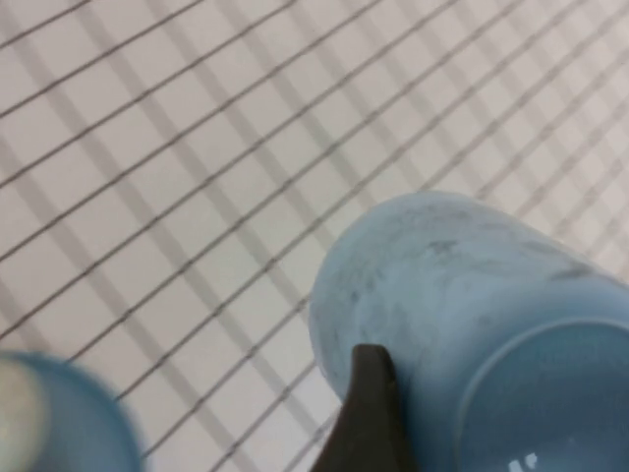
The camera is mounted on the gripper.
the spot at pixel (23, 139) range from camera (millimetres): 423
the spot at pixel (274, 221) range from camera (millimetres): 479
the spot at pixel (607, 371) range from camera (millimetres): 95
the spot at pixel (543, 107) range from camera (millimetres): 622
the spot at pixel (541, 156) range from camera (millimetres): 606
